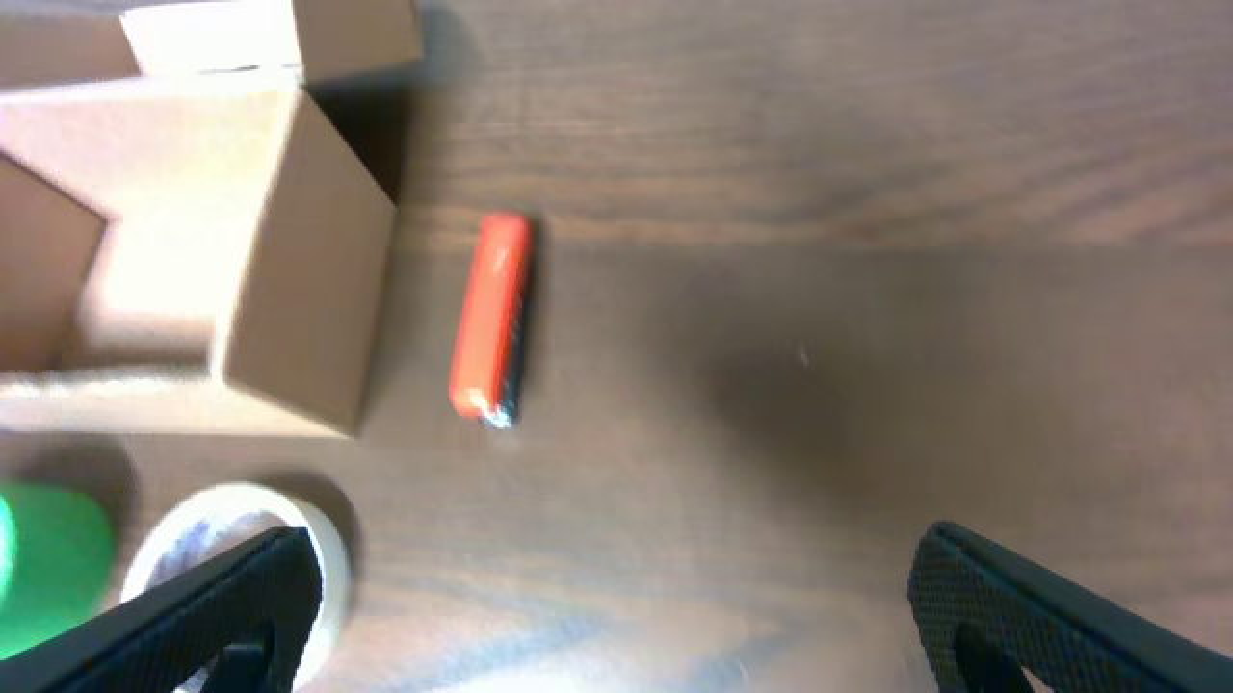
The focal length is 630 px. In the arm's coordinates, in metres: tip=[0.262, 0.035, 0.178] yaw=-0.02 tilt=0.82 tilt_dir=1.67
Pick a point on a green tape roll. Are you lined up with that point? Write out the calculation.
Green tape roll: pixel (58, 547)
Where the gripper would land if lowered vertically: (666, 588)
Gap right in the image ≈ -0.270 m
Gap up in the image ≈ 0.014 m
Image right, in the arm's axes = (cos(yaw), sin(yaw)) = (cos(-0.02), sin(-0.02)) = (1.000, -0.020)
Image up, in the arm's axes = (-sin(yaw), cos(yaw)) = (0.020, 1.000)
Move = gap right · image right + gap up · image up = -0.270 · (1.000, -0.020) + 0.014 · (0.020, 1.000) = (-0.270, 0.019) m
Target = tip + move = (0.262, 0.035) + (-0.270, 0.019) = (-0.008, 0.054) m
Length of the move = √((-0.270)² + 0.019²) = 0.271 m
Lined up (within 0.02 m)? 0.271 ≥ 0.02, so no
